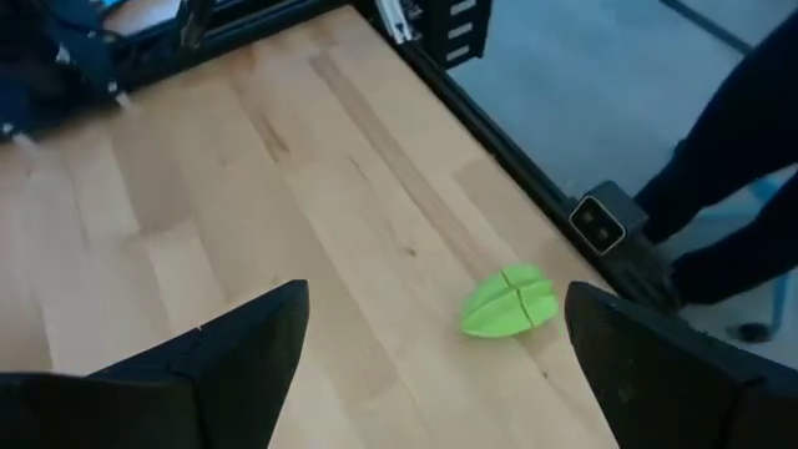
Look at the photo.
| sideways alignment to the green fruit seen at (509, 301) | 7 centimetres to the right |
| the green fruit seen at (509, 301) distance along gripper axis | 17 centimetres |
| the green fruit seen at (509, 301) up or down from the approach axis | down |
